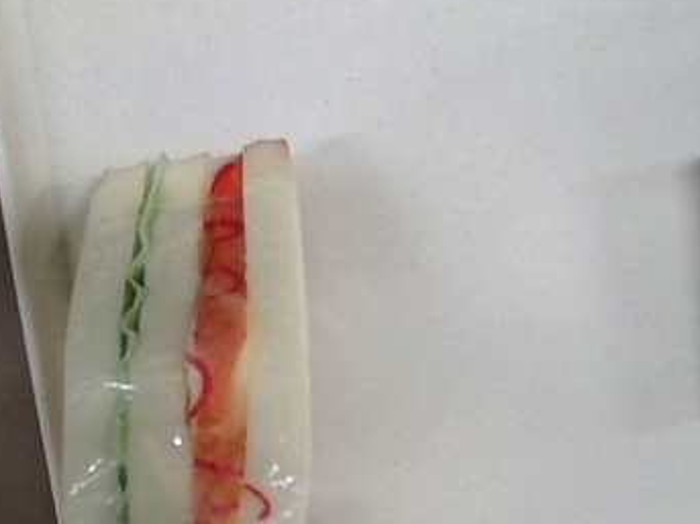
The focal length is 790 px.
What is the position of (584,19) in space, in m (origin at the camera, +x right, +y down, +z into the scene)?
(0.059, -0.061, 0.213)

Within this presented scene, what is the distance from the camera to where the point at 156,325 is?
0.487 feet

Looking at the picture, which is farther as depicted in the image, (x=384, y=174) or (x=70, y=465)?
(x=384, y=174)

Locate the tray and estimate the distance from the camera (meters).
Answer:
[482, 84], 0.212 meters

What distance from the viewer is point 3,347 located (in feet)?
0.690

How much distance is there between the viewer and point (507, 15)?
0.210 metres

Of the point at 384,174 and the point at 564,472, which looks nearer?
the point at 384,174

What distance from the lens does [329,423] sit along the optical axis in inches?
8.81

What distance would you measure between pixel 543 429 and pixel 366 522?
0.059 metres

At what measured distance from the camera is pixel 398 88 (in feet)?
0.688

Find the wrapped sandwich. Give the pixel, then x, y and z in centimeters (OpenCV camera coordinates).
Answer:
(188, 451), at (-2.9, 3.4, 13.6)

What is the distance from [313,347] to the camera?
0.719 ft

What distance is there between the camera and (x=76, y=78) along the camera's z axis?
19.8 cm

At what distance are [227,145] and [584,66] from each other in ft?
0.310

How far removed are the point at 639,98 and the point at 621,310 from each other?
0.057 m

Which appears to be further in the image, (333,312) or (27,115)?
(333,312)

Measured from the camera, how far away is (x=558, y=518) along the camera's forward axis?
0.239m

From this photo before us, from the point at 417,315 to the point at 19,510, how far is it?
0.129 m

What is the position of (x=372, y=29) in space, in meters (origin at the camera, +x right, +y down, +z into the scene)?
(0.005, -0.058, 0.206)
